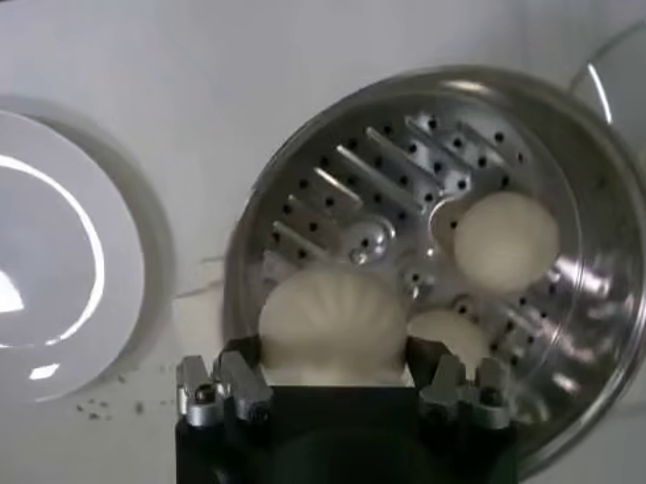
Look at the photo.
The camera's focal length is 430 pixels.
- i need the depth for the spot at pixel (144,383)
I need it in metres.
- 0.502 metres
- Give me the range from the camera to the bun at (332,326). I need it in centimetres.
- 22.0 centimetres
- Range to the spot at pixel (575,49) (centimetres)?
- 47.4 centimetres
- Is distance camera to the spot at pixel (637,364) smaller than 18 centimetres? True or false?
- false
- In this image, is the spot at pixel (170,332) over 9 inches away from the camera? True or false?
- true
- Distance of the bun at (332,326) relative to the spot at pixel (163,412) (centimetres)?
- 38.8 centimetres
